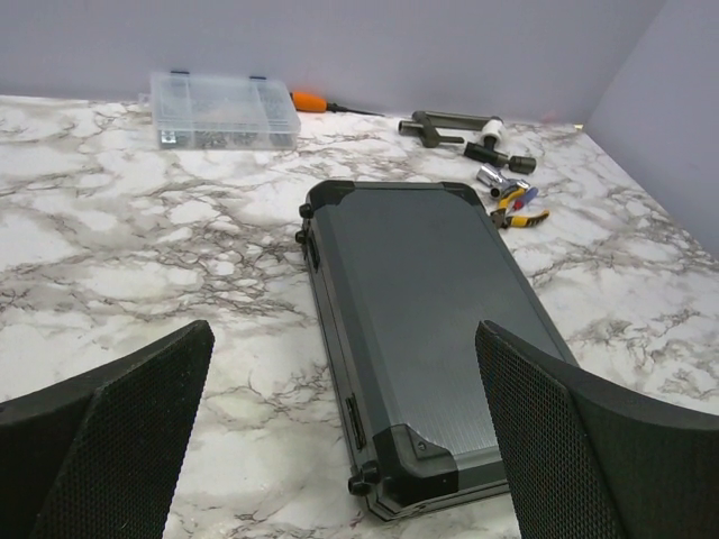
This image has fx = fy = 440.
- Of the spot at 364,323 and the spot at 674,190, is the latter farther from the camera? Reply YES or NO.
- YES
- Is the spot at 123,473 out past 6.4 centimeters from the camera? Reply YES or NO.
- YES
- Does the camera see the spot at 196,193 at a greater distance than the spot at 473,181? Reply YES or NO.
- NO
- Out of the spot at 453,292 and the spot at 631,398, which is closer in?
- The spot at 631,398
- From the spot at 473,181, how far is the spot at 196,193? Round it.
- 44 centimeters
